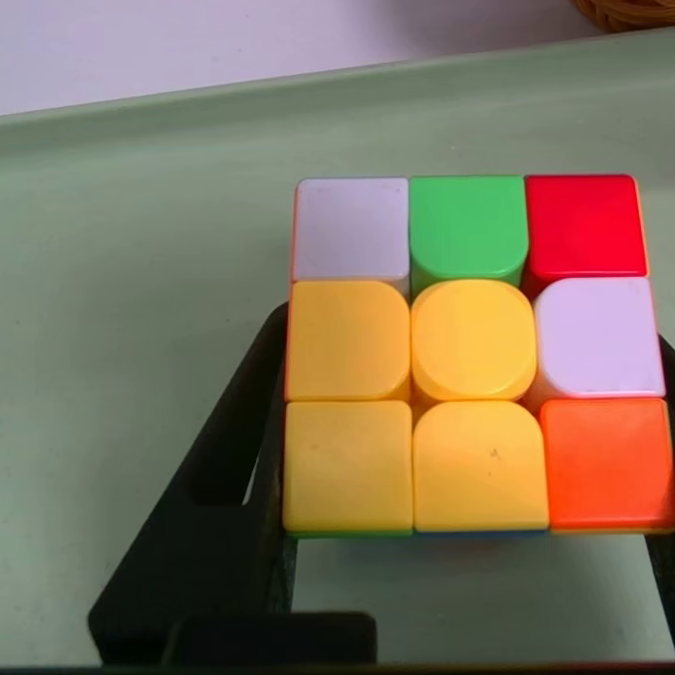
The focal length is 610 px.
The cube at [473, 353] measures 2 cm across.
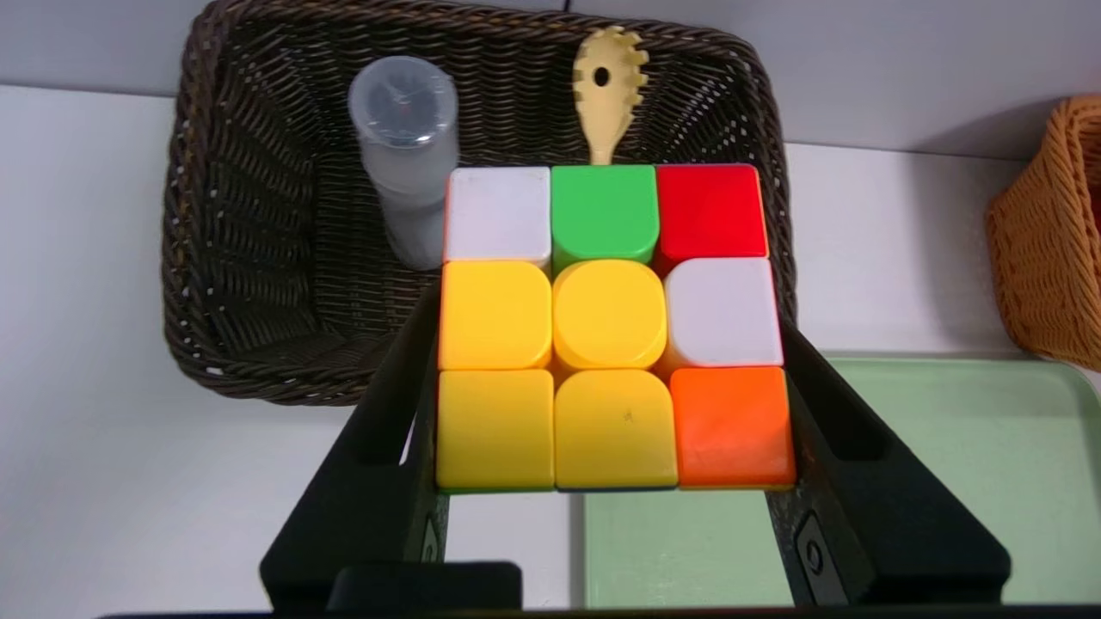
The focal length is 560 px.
The multicoloured puzzle cube at [608, 327] measures 6 cm across.
